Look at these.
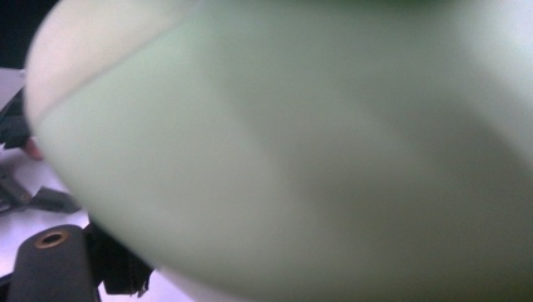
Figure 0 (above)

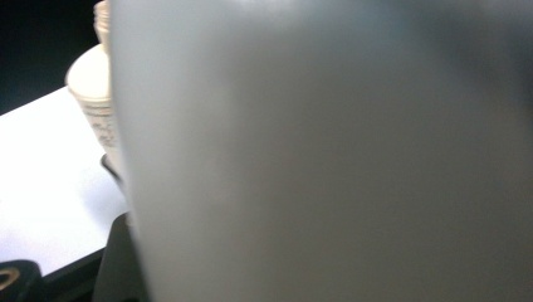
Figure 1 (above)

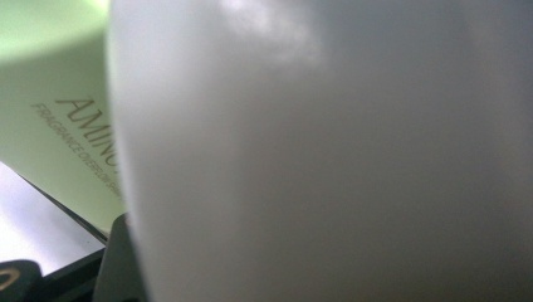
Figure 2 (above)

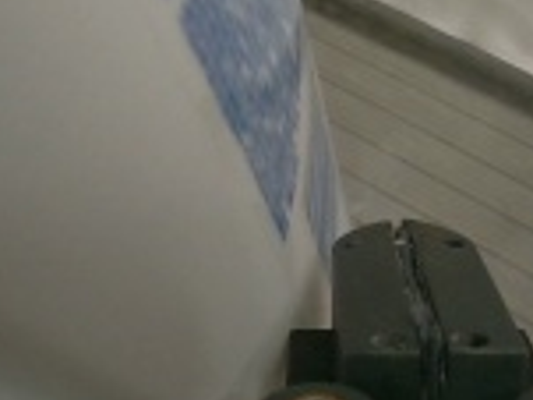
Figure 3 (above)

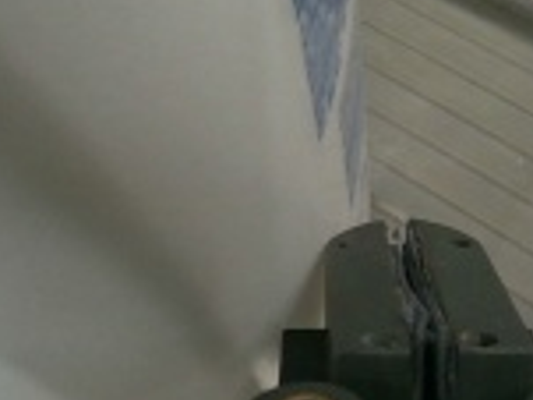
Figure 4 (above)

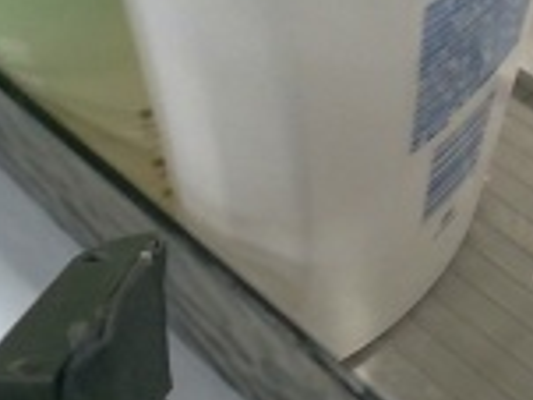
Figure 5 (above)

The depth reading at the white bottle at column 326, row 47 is 11 centimeters.
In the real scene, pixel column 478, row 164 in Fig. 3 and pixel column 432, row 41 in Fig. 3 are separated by 4 centimeters, point to point.
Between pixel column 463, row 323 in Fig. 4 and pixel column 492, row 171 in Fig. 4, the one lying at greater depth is pixel column 492, row 171 in Fig. 4.
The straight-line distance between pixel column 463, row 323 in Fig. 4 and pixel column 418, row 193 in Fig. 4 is 9 centimeters.
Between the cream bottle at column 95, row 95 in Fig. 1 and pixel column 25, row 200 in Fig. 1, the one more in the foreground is the cream bottle at column 95, row 95 in Fig. 1.
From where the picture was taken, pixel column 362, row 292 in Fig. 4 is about 9 centimeters away.
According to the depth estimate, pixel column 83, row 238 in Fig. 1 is 29 centimeters from the camera.
